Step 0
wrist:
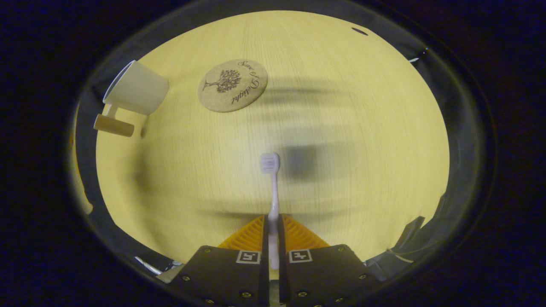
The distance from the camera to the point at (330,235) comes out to 165 mm.
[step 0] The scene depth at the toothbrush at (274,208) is 155 mm.
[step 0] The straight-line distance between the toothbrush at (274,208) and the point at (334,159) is 98 mm.
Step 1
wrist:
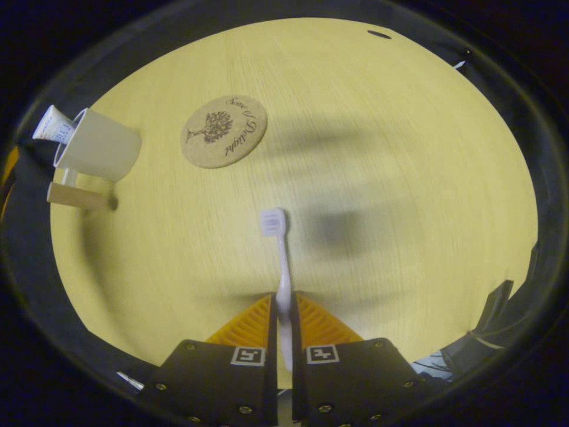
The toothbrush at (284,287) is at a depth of 156 mm.
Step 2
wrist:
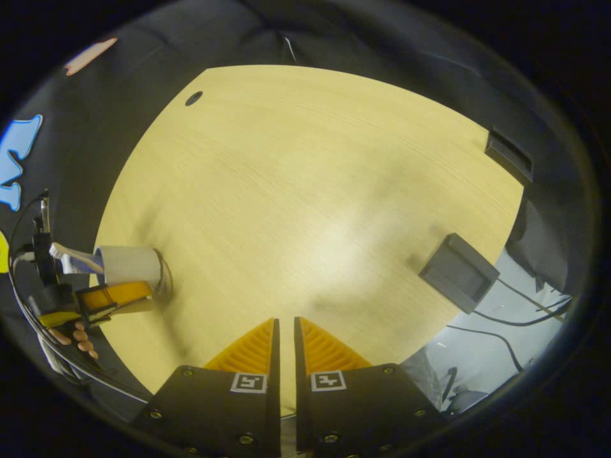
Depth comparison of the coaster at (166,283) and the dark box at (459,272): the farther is the coaster.
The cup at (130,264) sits 241 mm from the camera.
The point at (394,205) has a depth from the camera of 224 mm.
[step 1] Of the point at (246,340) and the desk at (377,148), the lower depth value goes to the point at (246,340).
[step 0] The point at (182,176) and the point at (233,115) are 122 mm apart.
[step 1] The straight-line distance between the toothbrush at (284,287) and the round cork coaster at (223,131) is 188 mm.
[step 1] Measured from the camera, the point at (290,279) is 170 mm away.
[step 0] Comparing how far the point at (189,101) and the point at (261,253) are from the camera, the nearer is the point at (261,253).
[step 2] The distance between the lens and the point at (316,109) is 275 mm.
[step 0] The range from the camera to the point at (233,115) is 169 mm.
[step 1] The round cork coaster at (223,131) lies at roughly 189 mm from the camera.
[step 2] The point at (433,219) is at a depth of 208 mm.
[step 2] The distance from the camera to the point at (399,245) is 216 mm.
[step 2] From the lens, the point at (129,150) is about 431 mm away.
